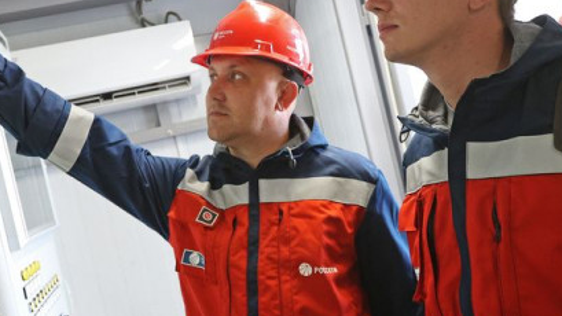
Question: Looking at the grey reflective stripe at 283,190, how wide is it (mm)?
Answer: Approximately 46mm.

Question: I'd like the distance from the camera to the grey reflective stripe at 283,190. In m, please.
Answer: Approximately 1.594m.

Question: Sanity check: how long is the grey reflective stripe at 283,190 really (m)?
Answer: Approximately 0.415m.

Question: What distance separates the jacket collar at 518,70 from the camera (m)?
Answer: Approximately 1.018m.

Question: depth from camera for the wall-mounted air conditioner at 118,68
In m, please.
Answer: Approximately 2.992m.

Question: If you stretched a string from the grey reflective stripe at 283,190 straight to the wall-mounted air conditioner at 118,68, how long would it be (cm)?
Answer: Approximately 157.9cm.

